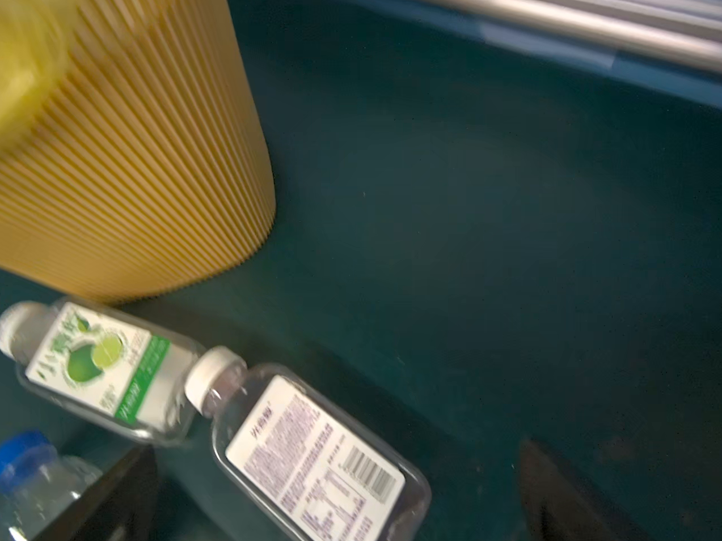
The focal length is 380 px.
**From the camera's viewpoint, should the green label seen at column 156, row 349 be moved right or left to close the sideways gap to the blue cap seen at column 32, row 438?**
left

**If you subtract the horizontal image position of the blue cap seen at column 32, row 438 from that of the green label seen at column 156, row 349, measured from the left edge, is the result positive?**
yes

**Panning which way, left or right, would be sensible if you want the lime bottle seen at column 103, row 363 centred in the shot?**
left

